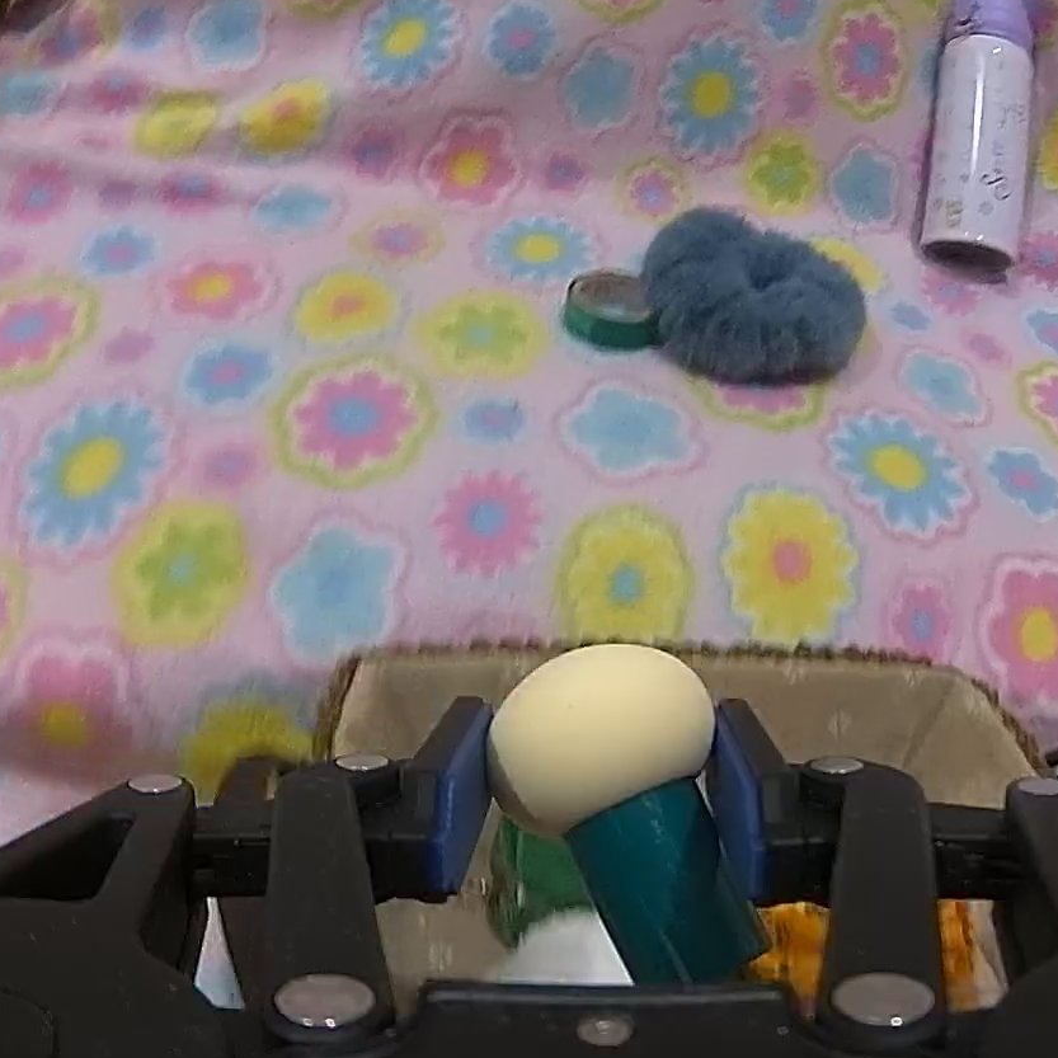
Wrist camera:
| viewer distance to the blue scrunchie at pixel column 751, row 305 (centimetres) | 43 |
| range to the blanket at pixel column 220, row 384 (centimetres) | 38 |
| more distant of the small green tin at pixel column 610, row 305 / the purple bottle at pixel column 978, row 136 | purple bottle |
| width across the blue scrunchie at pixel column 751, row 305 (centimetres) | 11 |
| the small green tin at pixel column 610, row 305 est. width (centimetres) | 4 |
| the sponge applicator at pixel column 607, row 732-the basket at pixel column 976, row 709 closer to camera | sponge applicator |
